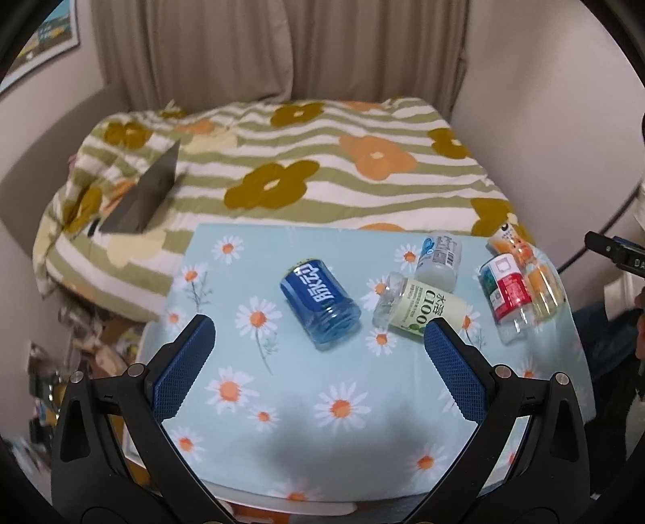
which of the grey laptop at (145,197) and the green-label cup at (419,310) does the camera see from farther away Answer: grey laptop
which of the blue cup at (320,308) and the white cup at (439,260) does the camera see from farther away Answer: white cup
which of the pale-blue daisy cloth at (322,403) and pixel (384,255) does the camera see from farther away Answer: pixel (384,255)
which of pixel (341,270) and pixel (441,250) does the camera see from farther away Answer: pixel (341,270)
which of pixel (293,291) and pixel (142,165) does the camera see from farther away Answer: pixel (142,165)
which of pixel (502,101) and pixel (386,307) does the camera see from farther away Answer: pixel (502,101)
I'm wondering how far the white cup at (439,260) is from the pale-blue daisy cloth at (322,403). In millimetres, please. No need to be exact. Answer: 229
